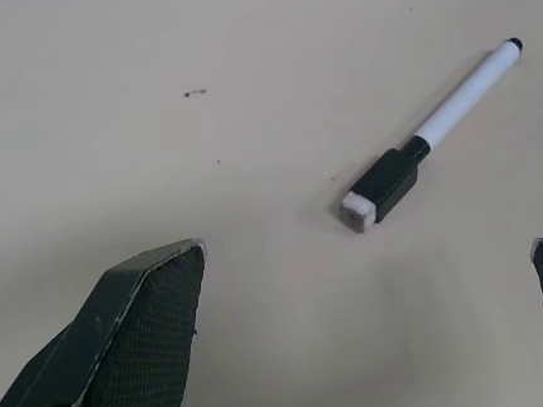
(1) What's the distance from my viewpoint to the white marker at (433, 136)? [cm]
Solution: 17.4 cm.
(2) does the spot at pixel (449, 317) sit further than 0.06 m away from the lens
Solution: Yep.
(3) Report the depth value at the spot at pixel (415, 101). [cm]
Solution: 19.1 cm.
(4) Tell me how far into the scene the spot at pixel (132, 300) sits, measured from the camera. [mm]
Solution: 72 mm.
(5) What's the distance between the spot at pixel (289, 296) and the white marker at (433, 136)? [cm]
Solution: 7.7 cm.
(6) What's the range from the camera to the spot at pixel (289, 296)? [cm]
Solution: 14.8 cm.
